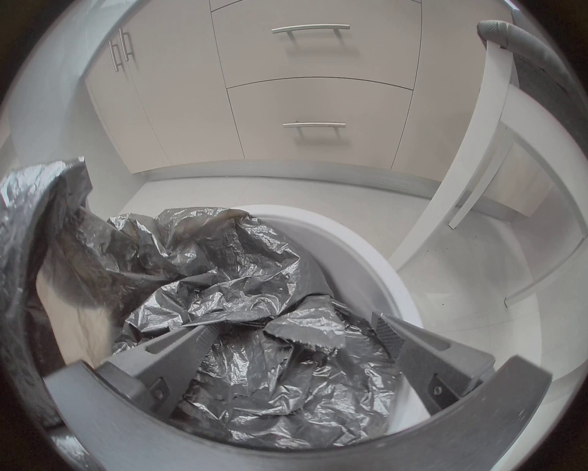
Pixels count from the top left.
Q1. I'm trying to figure out how much farther back the spot at pixel (232,156) is than the spot at pixel (420,146). Any idea?
A1. 0.159 m

Q2. whether the spot at pixel (193,114) is farther from the viewer than the spot at pixel (200,136)
Return a boolean.
A2. false

Q3. distance from camera to the spot at pixel (367,138)?
A3. 0.349 m

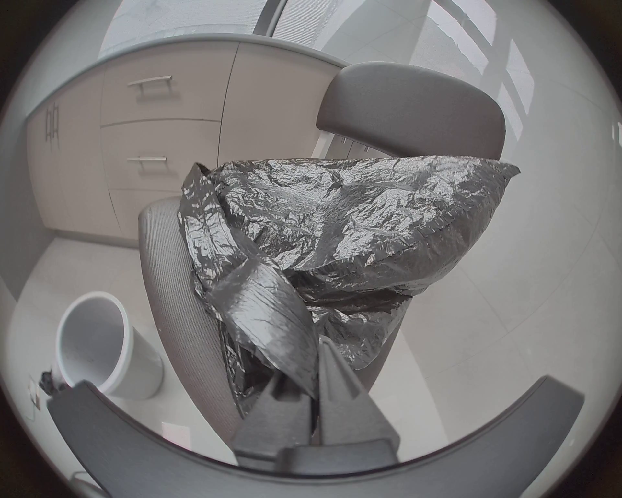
Q4. I'm trying to figure out how much farther back the spot at pixel (442,285) is than the spot at pixel (250,129). Any idea?
A4. 0.197 m

Q5. whether the spot at pixel (446,345) is farther from the viewer than the spot at pixel (163,211)
Return a boolean.
A5. true

Q6. distance from camera to the spot at pixel (362,131)?
A6. 0.298 m

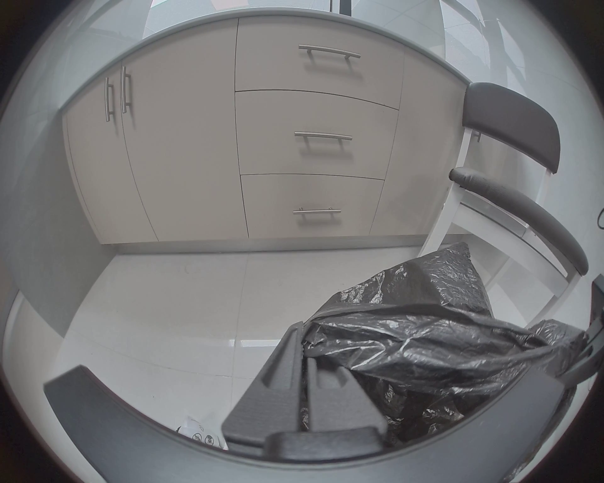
Q7. I'm trying to figure out how much farther back the spot at pixel (188,239) is than the spot at pixel (219,163). Any idea?
A7. 0.129 m

Q8. whether the spot at pixel (340,125) is farther from the viewer than the spot at pixel (269,222)
Return a boolean.
A8. false

Q9. distance from camera to the spot at pixel (159,227)?
A9. 0.473 m

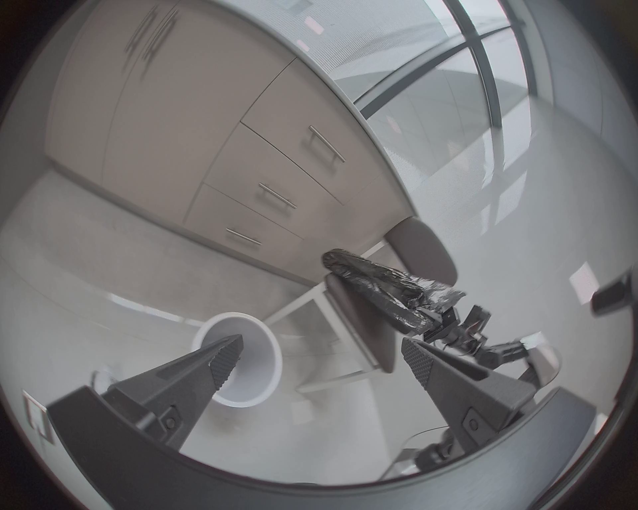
Q10. I'm trying to figure out how much farther back the spot at pixel (279,327) is than the spot at pixel (391,307). Any idea?
A10. 0.423 m

Q11. whether the spot at pixel (343,234) is farther from the viewer than the spot at pixel (343,181)
Return a boolean.
A11. true

Q12. distance from camera to the spot at pixel (419,229)?
A12. 0.683 m

